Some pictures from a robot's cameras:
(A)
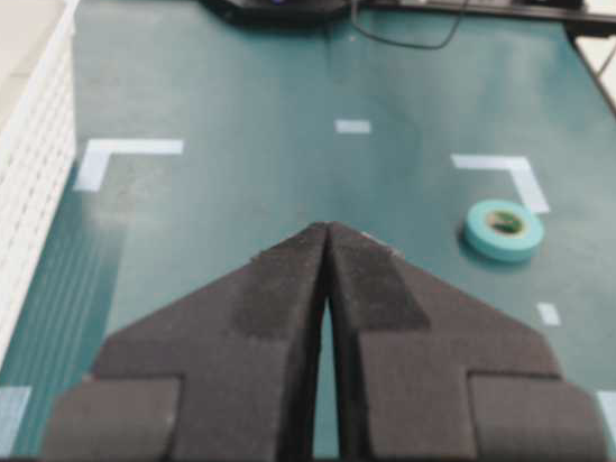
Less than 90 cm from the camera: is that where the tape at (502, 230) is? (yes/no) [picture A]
yes
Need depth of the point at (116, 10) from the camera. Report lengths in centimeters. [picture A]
about 70.9 cm
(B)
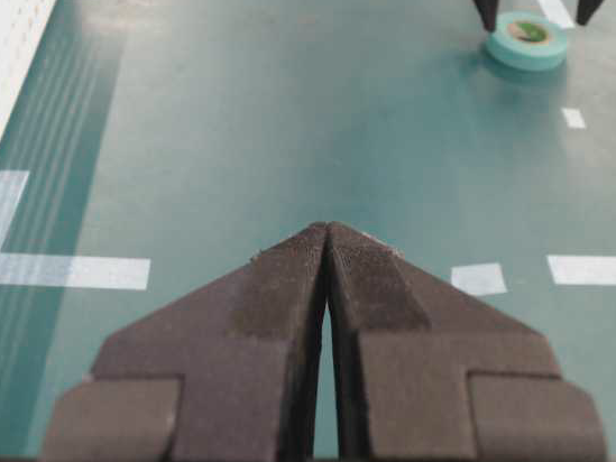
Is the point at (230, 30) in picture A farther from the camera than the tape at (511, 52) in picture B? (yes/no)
yes
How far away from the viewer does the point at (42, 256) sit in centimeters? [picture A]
about 45.1 cm
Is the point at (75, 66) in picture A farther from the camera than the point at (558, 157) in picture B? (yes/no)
yes
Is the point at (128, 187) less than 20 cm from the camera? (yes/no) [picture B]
no
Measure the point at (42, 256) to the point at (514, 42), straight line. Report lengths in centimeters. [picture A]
about 51.3 cm
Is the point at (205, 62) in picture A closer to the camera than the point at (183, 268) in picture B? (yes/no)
no
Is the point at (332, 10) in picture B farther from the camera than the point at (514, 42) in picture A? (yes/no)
no
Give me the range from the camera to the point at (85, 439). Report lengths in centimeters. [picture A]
about 6.7 cm
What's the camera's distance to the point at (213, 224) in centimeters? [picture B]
about 34.4 cm
